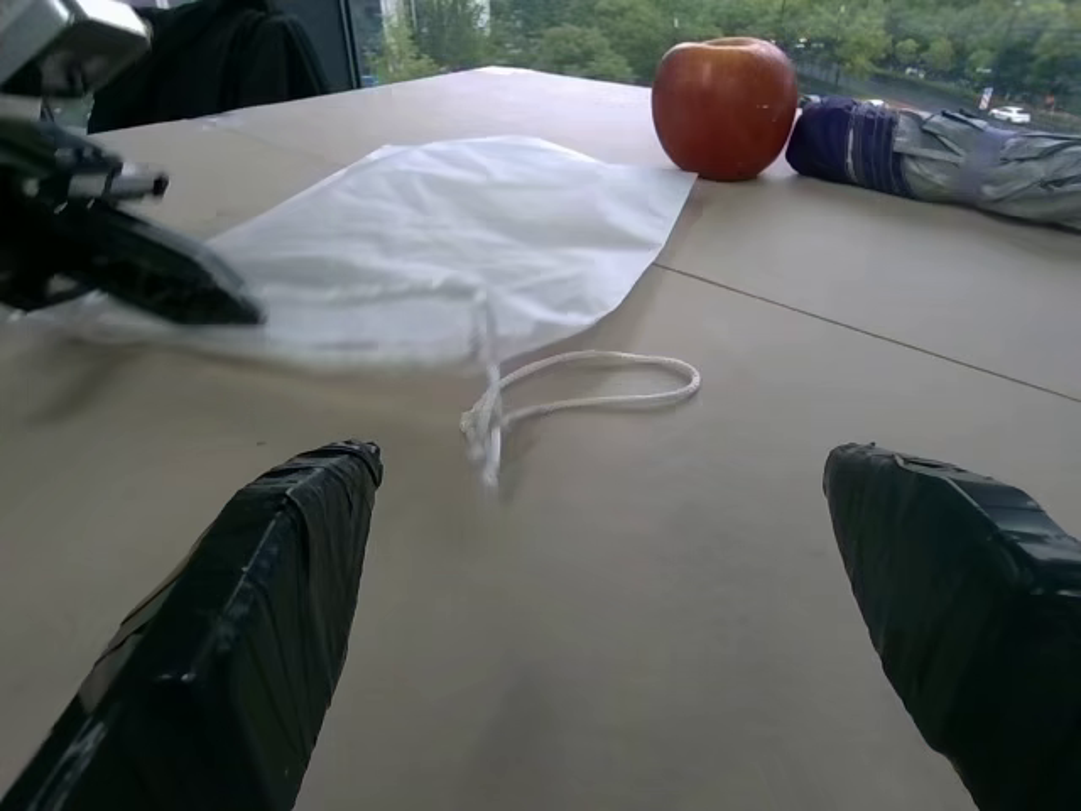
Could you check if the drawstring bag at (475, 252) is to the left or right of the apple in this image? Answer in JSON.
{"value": "left"}
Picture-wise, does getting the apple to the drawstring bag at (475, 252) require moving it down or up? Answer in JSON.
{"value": "down"}
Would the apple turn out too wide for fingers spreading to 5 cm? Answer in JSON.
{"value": true}
